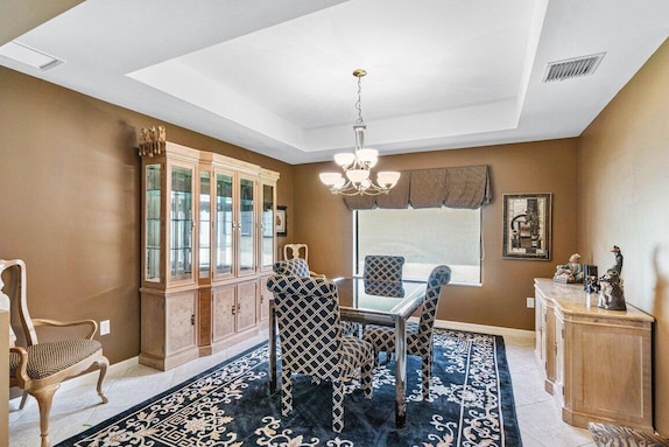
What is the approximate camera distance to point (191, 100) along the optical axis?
3149 mm

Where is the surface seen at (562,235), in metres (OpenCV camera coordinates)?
(2.75, 0.14, 4.07)

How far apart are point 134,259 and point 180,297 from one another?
59 cm

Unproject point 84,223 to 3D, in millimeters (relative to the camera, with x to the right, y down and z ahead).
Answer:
(-2172, 1, 2915)

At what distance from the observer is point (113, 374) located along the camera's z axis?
3043 mm

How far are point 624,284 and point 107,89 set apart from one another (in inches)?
175

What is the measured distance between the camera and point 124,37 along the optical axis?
6.87ft

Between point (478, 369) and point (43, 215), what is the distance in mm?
3975

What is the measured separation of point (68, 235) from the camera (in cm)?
280

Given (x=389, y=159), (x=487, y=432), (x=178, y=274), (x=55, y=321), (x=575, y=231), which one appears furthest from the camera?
(x=389, y=159)

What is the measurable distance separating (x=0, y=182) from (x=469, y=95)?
4.20 metres

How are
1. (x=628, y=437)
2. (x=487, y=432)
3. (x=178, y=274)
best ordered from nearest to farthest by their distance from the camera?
(x=628, y=437), (x=487, y=432), (x=178, y=274)

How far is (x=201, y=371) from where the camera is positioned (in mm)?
3116

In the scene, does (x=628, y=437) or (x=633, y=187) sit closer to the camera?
(x=628, y=437)

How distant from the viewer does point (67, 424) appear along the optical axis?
225 cm

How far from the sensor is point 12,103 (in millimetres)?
2490

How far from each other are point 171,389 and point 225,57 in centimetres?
283

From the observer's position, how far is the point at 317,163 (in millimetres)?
5549

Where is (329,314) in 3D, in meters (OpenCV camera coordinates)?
(-0.03, 0.57, 2.11)

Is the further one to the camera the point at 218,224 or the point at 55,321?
the point at 218,224

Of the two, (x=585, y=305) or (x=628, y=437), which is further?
(x=585, y=305)

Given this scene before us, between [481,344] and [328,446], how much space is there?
8.21 feet

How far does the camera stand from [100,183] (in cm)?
304
